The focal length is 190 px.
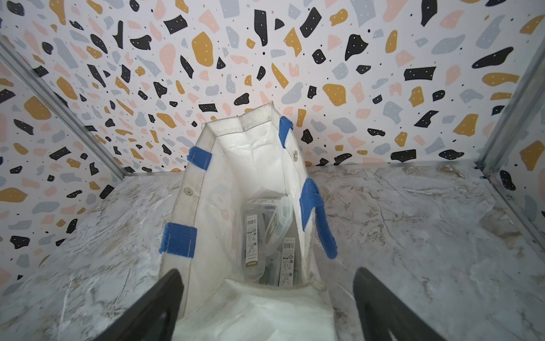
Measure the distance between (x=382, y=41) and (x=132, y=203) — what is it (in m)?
0.808

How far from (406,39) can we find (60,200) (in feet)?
3.464

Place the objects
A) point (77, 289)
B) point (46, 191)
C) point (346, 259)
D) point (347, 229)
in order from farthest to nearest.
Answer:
1. point (46, 191)
2. point (77, 289)
3. point (347, 229)
4. point (346, 259)

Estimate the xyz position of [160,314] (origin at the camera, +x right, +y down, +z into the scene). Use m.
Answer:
(-0.044, 0.055, 0.078)

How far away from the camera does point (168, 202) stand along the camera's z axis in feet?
1.977

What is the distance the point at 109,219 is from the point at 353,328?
0.725m

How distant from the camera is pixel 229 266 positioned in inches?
10.67

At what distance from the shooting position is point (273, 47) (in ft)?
1.354

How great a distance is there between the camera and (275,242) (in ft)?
1.291

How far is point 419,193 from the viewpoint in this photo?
1.368 feet

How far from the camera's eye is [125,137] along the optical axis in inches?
27.05

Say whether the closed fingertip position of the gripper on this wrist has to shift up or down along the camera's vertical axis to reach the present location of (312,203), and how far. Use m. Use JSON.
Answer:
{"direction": "up", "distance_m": 0.020}

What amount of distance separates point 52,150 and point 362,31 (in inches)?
37.47

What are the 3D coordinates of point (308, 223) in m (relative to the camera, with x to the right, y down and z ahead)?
(0.038, 0.049, 0.182)

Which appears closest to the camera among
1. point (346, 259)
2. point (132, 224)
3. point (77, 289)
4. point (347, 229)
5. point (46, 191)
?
point (346, 259)

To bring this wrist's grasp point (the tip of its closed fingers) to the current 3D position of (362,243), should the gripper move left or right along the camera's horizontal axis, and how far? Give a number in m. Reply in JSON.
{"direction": "right", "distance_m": 0.182}

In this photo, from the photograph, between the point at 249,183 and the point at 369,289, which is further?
the point at 249,183

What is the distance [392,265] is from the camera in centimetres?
33.2

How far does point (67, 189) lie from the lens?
66.4 centimetres

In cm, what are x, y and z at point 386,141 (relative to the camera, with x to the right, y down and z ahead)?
(30.2, -6.6, 48.8)

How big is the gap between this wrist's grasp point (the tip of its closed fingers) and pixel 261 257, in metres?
0.291

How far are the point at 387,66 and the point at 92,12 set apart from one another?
669 millimetres

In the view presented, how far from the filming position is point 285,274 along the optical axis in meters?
0.347

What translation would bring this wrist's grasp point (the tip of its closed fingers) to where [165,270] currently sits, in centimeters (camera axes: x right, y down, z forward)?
(-9.5, 3.6, 8.0)

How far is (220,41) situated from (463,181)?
1.980ft

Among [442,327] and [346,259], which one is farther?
[346,259]
